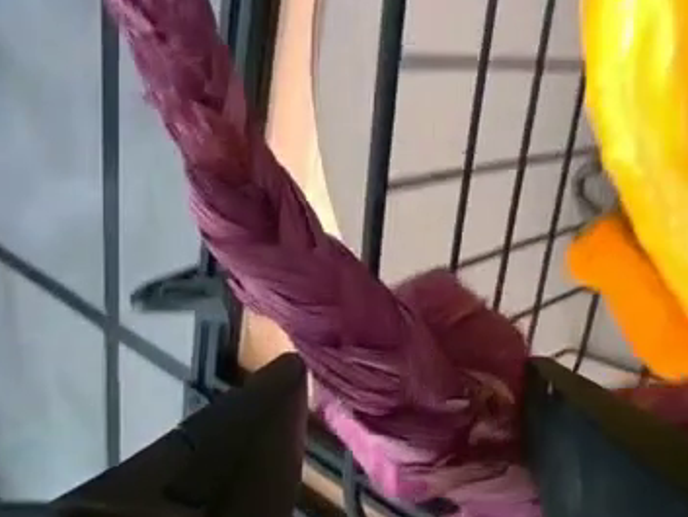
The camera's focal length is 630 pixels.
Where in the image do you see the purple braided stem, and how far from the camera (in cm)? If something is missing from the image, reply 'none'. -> 412,379, 11.1 centimeters
